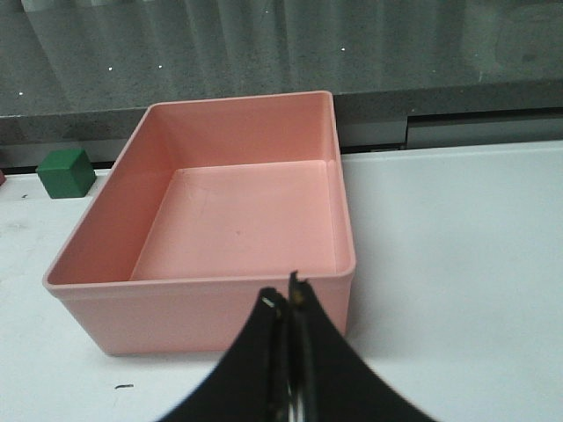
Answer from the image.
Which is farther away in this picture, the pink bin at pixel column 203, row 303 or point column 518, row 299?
point column 518, row 299
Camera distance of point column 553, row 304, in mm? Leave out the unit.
393
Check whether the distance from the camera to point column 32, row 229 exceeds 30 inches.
No
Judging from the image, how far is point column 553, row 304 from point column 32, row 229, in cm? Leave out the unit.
58.7
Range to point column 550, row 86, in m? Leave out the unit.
0.547
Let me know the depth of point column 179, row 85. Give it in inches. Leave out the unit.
25.2
